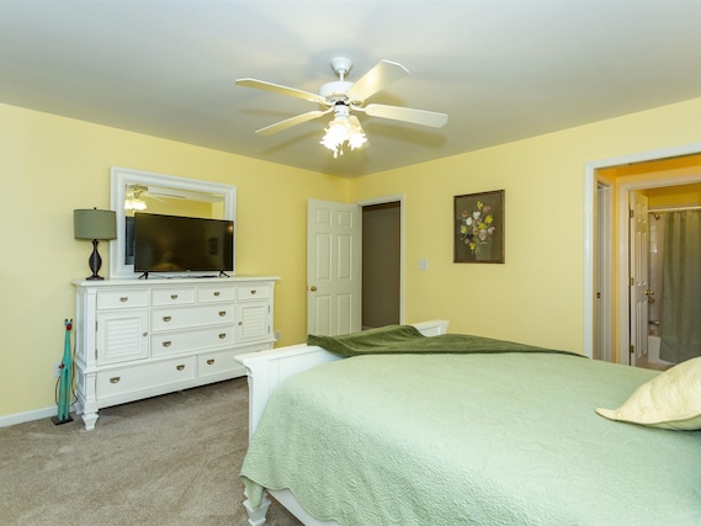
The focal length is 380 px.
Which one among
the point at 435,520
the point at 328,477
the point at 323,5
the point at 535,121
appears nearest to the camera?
the point at 435,520

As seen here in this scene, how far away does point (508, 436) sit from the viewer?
1.10 m

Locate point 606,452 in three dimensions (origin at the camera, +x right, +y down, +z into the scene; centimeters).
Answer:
(69, 51, 100)

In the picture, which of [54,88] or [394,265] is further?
[394,265]

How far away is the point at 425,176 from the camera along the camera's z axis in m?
4.18

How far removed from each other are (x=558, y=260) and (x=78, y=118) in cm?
408

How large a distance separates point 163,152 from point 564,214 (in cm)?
359

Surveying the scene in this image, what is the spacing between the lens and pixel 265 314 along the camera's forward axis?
12.5 ft

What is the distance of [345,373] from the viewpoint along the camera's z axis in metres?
1.69

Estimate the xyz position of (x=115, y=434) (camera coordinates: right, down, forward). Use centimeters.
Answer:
(-163, 119, 272)

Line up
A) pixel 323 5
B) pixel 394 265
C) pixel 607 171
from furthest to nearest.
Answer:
pixel 394 265
pixel 607 171
pixel 323 5

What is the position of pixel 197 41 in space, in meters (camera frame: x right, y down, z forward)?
(-0.77, -1.13, 1.98)

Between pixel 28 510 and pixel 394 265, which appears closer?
pixel 28 510

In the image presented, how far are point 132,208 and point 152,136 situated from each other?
26.8 inches

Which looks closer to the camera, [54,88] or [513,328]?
[54,88]

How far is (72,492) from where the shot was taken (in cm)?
206

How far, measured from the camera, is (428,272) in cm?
417

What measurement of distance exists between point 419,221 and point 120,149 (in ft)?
9.62

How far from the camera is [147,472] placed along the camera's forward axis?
223 cm

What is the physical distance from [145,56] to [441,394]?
2297 mm

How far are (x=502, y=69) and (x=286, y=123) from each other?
1283 millimetres

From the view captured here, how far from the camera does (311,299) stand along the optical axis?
15.0 feet

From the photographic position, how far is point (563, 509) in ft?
2.69
